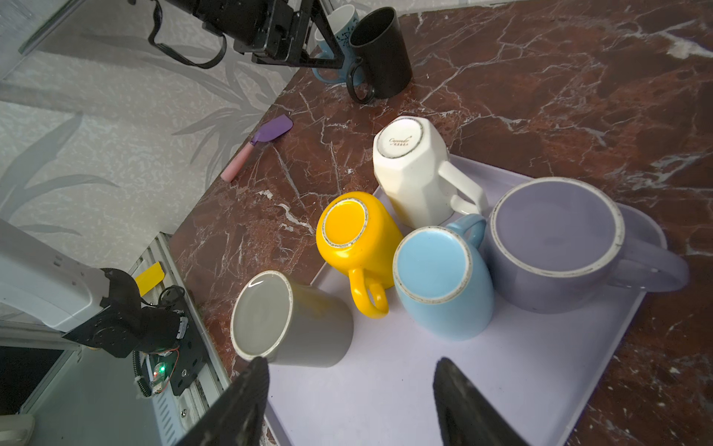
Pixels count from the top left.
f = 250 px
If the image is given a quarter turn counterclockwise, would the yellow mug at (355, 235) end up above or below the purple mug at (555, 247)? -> below
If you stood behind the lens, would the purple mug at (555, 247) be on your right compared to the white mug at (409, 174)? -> yes
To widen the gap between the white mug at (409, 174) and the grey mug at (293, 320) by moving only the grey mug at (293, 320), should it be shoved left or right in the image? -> left
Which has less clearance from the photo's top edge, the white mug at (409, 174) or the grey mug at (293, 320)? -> the white mug
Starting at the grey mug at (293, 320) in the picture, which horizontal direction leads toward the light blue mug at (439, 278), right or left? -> right
